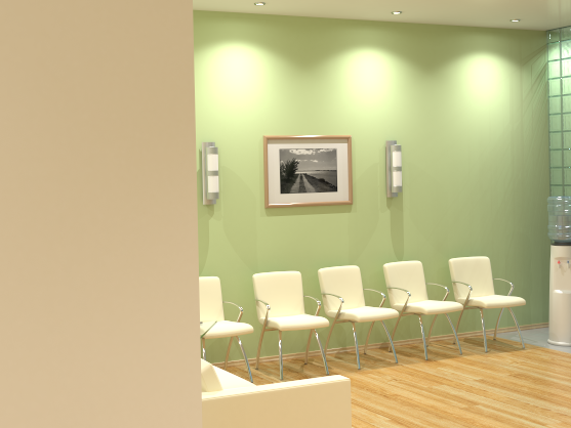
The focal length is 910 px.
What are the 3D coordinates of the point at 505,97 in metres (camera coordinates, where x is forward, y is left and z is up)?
(10.19, -2.42, 1.29)

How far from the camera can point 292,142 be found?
8.89 metres

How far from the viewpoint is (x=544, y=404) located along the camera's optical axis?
7.20 m

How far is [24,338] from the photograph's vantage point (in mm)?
3595

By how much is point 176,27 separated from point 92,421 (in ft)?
5.58

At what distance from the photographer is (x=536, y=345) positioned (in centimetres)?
952

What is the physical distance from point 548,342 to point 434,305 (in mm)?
1483

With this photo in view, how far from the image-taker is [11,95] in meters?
3.53

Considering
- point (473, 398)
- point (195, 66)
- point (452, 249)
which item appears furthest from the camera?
point (452, 249)

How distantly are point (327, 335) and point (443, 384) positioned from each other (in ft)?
5.21

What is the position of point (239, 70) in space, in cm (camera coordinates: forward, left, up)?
(858, 44, 137)

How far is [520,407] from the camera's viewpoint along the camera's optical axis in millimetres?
7146

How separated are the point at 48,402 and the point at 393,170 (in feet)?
20.2

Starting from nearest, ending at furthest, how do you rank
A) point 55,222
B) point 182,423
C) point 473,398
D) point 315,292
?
point 55,222
point 182,423
point 473,398
point 315,292

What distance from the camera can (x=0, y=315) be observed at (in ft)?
11.6

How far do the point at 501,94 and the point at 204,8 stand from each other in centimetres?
369

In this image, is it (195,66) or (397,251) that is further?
(397,251)

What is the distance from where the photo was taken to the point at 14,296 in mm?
3570

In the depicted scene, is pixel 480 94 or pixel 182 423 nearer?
pixel 182 423

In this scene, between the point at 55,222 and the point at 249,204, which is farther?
the point at 249,204

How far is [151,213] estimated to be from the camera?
151 inches

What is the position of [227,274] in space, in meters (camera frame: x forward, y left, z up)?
(8.59, 0.55, -0.57)

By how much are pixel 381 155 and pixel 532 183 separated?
2.06 metres
